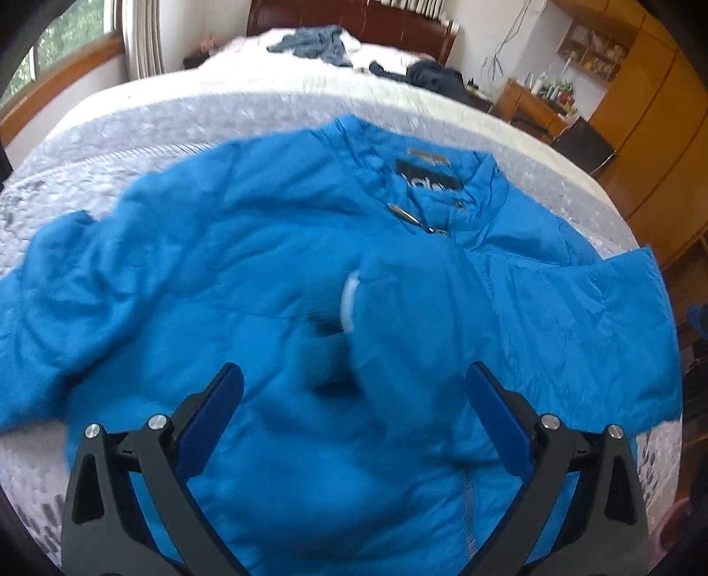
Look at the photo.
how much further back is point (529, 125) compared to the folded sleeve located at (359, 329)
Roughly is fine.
about 1275 millimetres

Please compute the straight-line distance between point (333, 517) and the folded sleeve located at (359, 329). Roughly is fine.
about 91 millimetres

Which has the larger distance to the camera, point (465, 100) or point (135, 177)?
point (465, 100)

